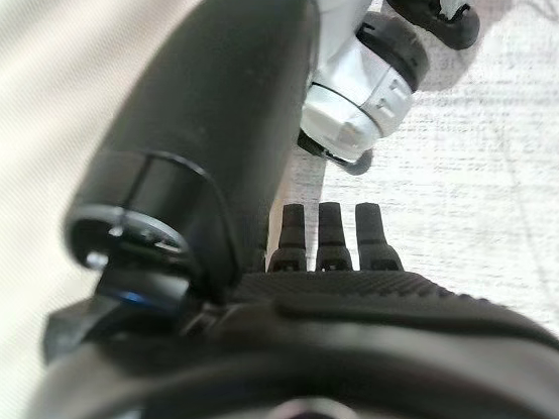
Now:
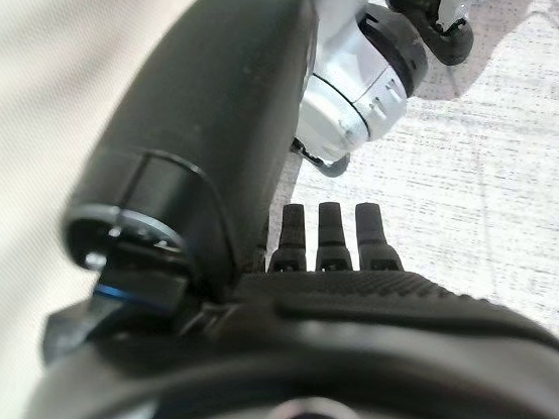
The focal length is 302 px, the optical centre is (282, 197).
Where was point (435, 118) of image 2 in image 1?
[453, 102]
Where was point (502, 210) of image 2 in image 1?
[536, 183]
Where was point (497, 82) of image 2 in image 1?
[510, 59]
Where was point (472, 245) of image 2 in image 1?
[511, 222]
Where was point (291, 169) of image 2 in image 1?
[317, 171]
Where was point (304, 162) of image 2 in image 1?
[328, 163]
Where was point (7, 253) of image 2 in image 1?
[78, 272]
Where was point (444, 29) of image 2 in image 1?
[449, 17]
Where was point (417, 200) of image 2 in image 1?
[447, 185]
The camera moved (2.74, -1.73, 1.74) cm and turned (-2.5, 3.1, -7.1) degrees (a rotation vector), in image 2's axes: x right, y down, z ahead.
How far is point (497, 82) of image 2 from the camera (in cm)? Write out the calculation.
In image 1: (510, 59)
Lens distortion: small
Corrected for the turn = (510, 59) rotated by (2.5, -3.1, 7.1) degrees = (505, 77)
Disparity in x = 505 − 497 = 8 px, too small to triangulate
Depth ≈ 54.7 cm
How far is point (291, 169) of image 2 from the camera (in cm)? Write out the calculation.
In image 1: (317, 171)
Lens distortion: small
Corrected for the turn = (317, 171) rotated by (2.5, -3.1, 7.1) degrees = (304, 161)
Disparity in x = 304 − 291 = 13 px
Pixels from centre = 304 − 282 = 22 px
Depth = (focal length × move right − pixels from centre × move ahead) ÷ disparity = (302 × 2.74 − 22 × 1.74) ÷ 13 = (827.48 − 38.28) ÷ 13 = 789.2 ÷ 13 = 60.7 cm
